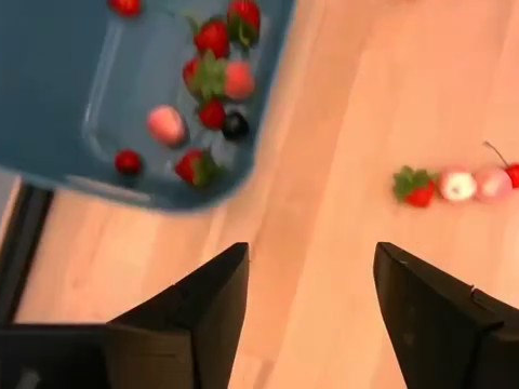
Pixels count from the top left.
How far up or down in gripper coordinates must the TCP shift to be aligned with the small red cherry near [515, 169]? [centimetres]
For the arm to point straight at the small red cherry near [515, 169], its up/down shift in the gripper's own frame is 3.2 cm down.
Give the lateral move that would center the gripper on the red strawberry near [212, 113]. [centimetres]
7.3 cm to the left to line up with the red strawberry near [212, 113].
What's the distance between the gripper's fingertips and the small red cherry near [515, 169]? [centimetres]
Distance is 31.4 cm.
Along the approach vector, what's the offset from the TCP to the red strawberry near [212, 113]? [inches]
Roughly 8.9 in ahead of the tips.
